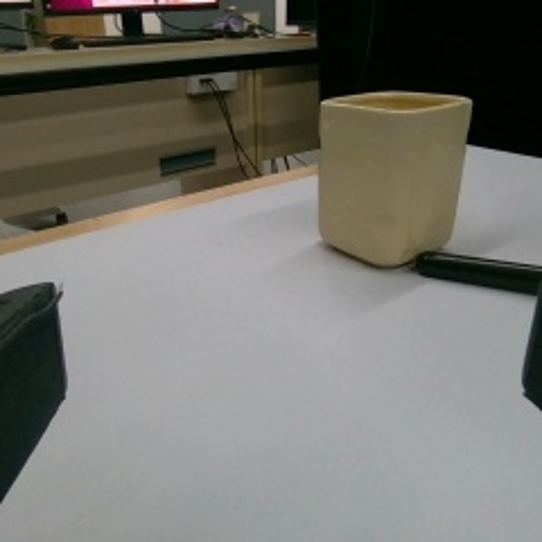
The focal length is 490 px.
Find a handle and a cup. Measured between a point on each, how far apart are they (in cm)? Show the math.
Handle: at (504, 276), depth: about 31.1 cm
Cup: at (394, 134), depth: about 30.0 cm
Offset in the image plane: about 11.5 cm
Depth offset = 31.1 - 30.0 = 1.1 cm
Total distance = sqrt(offset in the image plane^2 + depth offset^2) = sqrt(11.5^2 + 1.1^2) = 11.6 cm
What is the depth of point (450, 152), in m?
0.323
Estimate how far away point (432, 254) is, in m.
0.336
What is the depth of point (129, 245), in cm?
41.1
